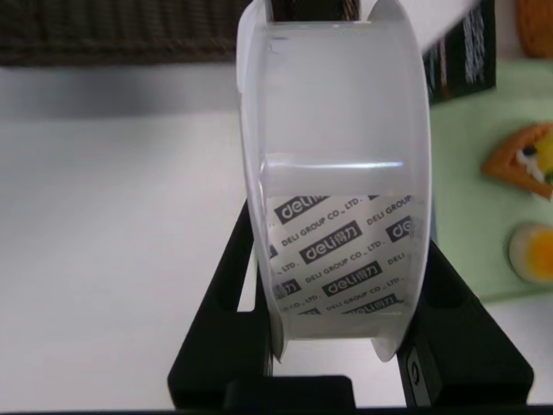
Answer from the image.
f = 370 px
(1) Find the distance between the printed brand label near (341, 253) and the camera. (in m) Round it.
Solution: 0.08 meters, roughly.
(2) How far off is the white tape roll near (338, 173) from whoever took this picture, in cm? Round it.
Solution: 8 centimeters, roughly.
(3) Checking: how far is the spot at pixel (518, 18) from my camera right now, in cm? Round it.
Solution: It's roughly 42 centimeters from the lens.
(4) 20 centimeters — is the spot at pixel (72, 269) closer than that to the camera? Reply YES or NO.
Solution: NO.
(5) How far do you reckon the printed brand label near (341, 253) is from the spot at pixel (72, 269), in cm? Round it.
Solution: Looks like 33 centimeters.
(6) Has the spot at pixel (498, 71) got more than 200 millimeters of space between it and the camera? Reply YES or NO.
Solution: YES.
